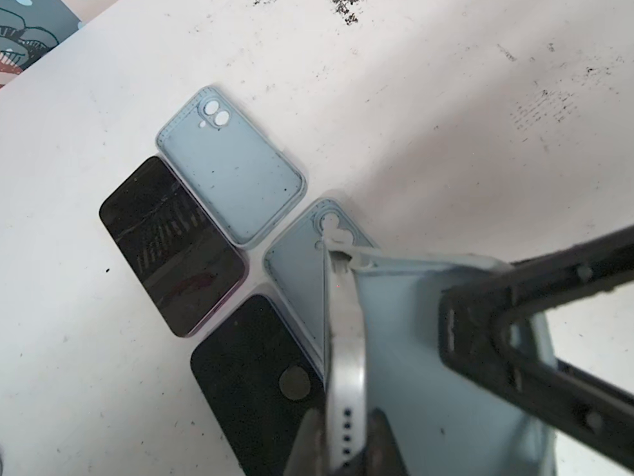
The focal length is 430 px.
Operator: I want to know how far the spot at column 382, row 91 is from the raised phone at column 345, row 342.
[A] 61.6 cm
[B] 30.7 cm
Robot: [B] 30.7 cm
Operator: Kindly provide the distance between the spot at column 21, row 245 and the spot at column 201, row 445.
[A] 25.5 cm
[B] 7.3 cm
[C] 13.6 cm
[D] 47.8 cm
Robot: [A] 25.5 cm
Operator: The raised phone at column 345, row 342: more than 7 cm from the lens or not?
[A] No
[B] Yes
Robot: [B] Yes
